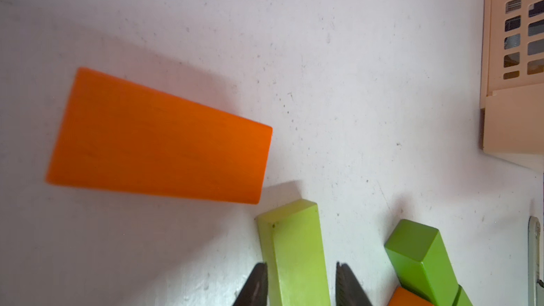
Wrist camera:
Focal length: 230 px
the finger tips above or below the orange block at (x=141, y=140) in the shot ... below
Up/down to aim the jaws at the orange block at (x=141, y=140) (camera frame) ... up
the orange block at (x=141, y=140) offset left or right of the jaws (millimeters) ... left 47
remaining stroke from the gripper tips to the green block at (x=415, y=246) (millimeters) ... 57
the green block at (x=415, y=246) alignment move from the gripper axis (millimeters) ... right 83, down 49
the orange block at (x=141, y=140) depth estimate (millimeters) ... 69
